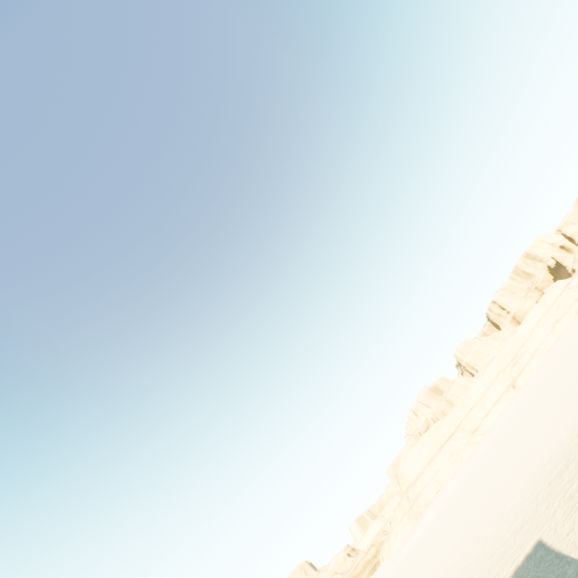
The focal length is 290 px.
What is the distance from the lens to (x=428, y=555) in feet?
100

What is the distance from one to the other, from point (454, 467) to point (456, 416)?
15130 mm

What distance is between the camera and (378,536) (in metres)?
77.4

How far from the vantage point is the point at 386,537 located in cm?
7494

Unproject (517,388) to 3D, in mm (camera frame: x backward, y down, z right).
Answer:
(-66125, 22834, 52383)

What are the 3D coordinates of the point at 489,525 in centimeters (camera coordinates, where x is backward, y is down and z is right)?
(-1909, 1560, 1322)

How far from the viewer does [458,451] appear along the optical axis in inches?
2596

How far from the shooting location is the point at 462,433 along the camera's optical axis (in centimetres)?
6925

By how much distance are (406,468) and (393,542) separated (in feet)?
50.9

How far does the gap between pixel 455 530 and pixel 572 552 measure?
2378cm

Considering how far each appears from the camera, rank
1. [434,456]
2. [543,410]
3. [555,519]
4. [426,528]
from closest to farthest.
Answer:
1. [555,519]
2. [543,410]
3. [426,528]
4. [434,456]

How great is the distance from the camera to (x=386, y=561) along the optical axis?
64.5 meters

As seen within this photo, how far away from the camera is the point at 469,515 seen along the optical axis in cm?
2648

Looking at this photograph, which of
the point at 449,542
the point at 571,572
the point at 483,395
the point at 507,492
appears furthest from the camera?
the point at 483,395

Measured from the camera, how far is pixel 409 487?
68.4 meters

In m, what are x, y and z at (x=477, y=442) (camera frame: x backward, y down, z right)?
(-64.94, 34.40, 42.31)

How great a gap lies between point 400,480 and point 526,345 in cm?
4662

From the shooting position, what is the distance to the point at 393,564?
52750 mm

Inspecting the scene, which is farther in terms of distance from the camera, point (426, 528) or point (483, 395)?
point (483, 395)

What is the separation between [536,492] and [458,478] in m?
47.1

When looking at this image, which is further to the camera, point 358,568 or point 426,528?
point 358,568

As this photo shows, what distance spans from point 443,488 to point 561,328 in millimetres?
48019

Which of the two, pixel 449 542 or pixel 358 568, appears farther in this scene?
pixel 358 568
